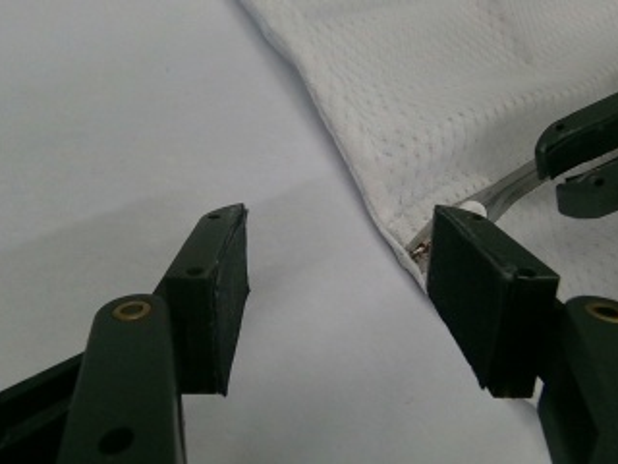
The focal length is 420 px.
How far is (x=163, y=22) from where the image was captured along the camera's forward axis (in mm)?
166

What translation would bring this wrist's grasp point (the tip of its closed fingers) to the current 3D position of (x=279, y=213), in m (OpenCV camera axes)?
(-0.018, -0.009, 0.040)

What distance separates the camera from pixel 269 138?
0.16 meters

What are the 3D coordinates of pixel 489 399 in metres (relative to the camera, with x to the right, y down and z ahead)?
(0.065, 0.060, 0.152)

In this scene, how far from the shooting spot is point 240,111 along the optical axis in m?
0.16

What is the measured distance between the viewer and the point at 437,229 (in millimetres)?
101

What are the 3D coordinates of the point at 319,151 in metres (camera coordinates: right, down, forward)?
(0.004, -0.032, 0.166)

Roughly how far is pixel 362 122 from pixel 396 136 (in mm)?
16

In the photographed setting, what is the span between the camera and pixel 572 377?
0.215 ft

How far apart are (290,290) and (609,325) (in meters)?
0.09

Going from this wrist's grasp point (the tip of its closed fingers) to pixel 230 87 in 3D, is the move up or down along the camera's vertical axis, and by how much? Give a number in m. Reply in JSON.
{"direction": "up", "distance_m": 0.059}

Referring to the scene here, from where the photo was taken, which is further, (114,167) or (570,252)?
(570,252)

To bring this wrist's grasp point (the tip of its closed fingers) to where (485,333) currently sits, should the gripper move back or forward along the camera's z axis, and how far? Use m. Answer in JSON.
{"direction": "back", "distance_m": 0.032}

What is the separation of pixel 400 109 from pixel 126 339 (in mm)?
153

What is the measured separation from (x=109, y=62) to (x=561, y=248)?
20.3 cm

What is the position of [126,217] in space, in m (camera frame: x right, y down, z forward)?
(-0.060, -0.005, 0.135)

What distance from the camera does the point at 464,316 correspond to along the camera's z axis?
0.290 ft

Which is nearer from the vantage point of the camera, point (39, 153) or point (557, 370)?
point (557, 370)

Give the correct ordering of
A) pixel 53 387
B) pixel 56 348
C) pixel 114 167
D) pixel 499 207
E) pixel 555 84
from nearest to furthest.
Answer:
pixel 53 387 < pixel 56 348 < pixel 114 167 < pixel 499 207 < pixel 555 84

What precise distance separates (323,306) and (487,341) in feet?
0.23

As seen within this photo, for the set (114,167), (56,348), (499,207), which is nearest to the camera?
(56,348)

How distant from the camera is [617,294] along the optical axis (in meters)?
0.19

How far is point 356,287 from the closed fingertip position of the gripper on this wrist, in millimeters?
44

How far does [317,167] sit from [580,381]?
11.8 centimetres

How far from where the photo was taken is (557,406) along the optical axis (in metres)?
0.07

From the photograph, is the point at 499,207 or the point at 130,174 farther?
the point at 499,207

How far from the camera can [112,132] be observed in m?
0.14
